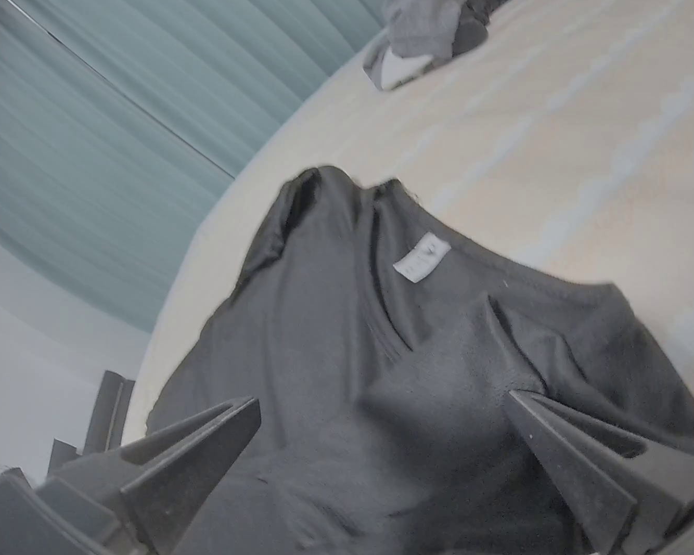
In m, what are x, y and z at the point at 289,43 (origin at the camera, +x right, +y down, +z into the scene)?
(-0.319, -1.165, 1.075)

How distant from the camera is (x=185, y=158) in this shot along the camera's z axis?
1353 millimetres

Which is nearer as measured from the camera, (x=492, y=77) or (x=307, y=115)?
(x=492, y=77)

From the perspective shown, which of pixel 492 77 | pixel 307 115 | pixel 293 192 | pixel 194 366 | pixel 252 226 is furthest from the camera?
pixel 307 115

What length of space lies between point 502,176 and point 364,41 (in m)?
1.532

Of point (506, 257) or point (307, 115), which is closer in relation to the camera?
point (506, 257)

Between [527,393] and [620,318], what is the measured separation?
0.047 metres

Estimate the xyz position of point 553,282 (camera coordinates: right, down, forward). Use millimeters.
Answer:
(91, 3, 99)

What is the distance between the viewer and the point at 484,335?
0.348ft

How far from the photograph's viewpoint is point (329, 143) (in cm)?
42.0

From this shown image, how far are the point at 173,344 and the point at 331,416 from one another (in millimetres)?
560

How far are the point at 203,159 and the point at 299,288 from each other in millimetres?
1535

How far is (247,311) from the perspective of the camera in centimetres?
30.4

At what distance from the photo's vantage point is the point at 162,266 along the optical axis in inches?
70.53

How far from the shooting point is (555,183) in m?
0.117

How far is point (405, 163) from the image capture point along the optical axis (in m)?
0.230

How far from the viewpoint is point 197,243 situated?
110.2cm

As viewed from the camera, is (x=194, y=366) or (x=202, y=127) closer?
(x=194, y=366)

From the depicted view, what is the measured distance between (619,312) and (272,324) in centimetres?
24.9

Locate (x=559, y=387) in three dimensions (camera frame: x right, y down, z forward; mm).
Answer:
(79, 43, 80)

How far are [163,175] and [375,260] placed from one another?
1739mm

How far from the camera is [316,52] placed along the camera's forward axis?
1125 millimetres

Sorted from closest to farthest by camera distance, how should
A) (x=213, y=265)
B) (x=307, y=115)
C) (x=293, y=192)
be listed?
1. (x=293, y=192)
2. (x=213, y=265)
3. (x=307, y=115)
